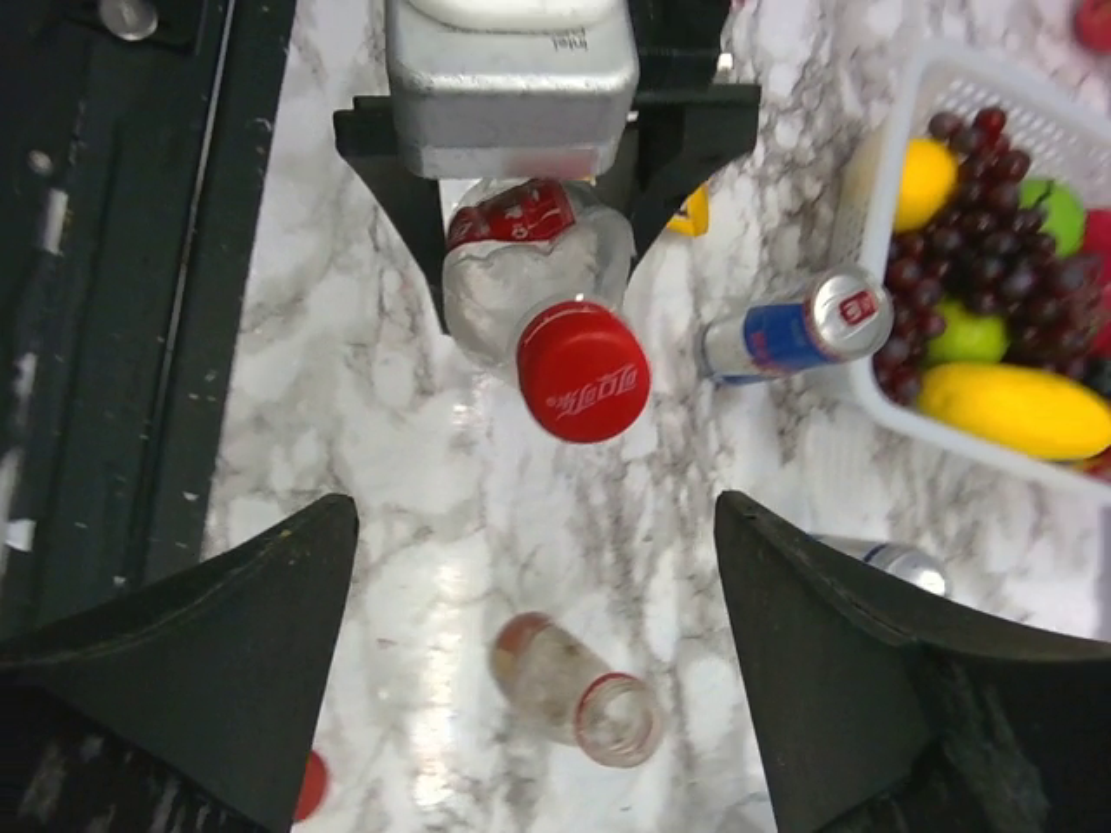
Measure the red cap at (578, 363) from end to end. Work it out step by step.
Actual size ≈ 3.3 cm
Opposite edges: (550, 307), (613, 434)
Apparent size = √((613 − 550)² + (434 − 307)²) = 142 px
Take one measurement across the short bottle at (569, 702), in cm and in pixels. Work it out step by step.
Actual size ≈ 4.9 cm
Opposite edges: (547, 735), (600, 658)
Apparent size = √((600 − 547)² + (735 − 658)²) = 93 px
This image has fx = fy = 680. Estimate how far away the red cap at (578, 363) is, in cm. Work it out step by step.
Distance = focal length × actual size ÷ apparent size = 680 × 3.3 ÷ 142 = 15.8 cm
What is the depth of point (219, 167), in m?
0.410
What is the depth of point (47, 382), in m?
0.372
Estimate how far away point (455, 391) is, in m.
0.437
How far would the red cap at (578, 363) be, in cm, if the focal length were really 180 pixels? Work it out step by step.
Distance = focal length × actual size ÷ apparent size = 180 × 3.3 ÷ 142 = 4.2 cm
